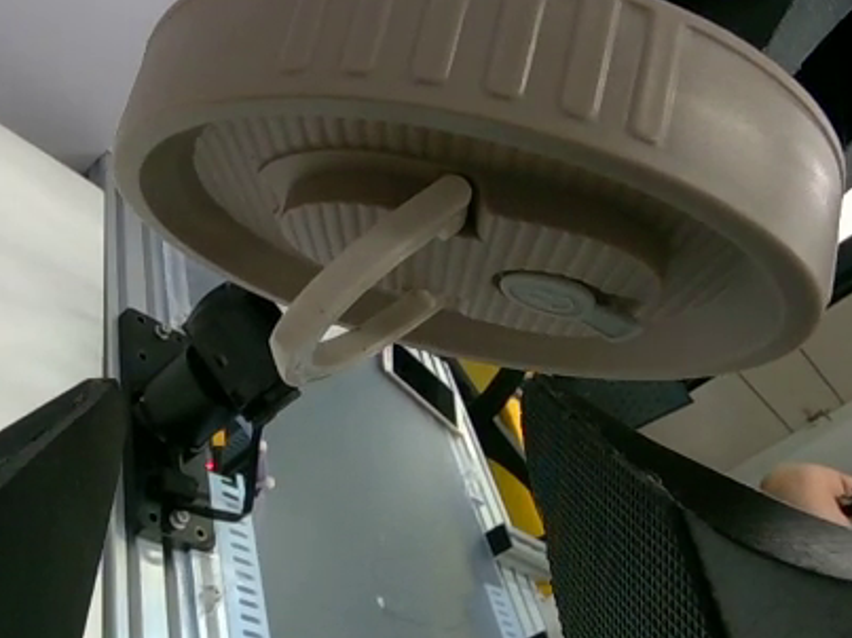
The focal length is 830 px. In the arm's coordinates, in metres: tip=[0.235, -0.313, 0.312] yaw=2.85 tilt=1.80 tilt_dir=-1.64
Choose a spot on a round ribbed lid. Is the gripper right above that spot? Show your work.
Round ribbed lid: at (647, 235)
Where the gripper would land: (314, 396)
Error right in the image ≈ 0.007 m
Error up in the image ≈ -0.014 m (as if seen from straight overhead; perspective puts the point's pixel above the landing spot)
Image right, in the arm's axes = (cos(yaw), sin(yaw)) = (cos(2.85), sin(2.85)) = (-0.958, 0.287)
Image up, in the arm's axes = (-sin(yaw), cos(yaw)) = (-0.287, -0.958)
Move = error right × image right + error up × image up = 0.007 × (-0.958, 0.287) + (-0.014) × (-0.287, -0.958) = (-0.003, 0.015) m
New position = tip + move = (0.235, -0.313) + (-0.003, 0.015) = (0.232, -0.298) m
Distance to move = √((-0.003)² + 0.015²) = 0.015 m
Lined up (within 0.02 m)? 0.015 < 0.02, so yes
